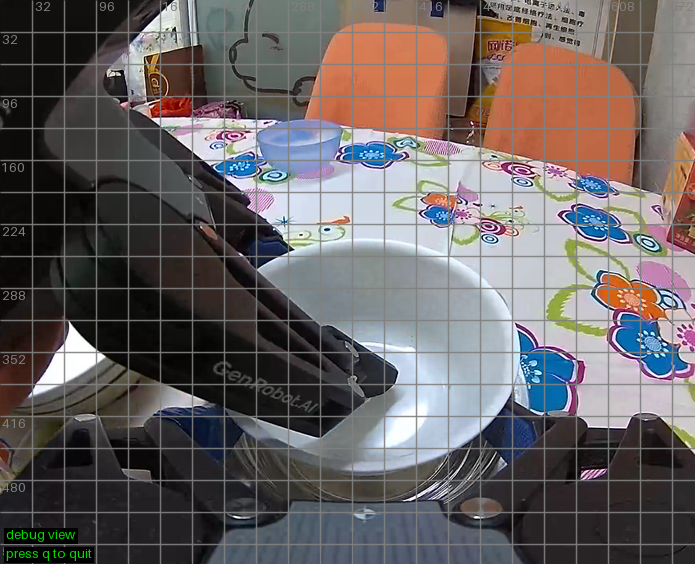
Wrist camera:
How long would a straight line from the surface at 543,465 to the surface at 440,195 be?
372 mm

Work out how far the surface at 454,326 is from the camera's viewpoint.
157 mm

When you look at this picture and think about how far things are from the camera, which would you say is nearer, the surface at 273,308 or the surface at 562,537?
the surface at 562,537

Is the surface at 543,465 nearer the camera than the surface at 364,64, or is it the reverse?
the surface at 543,465

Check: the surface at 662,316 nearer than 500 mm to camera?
yes

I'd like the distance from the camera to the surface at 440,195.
411 mm

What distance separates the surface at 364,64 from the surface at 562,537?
1057 mm

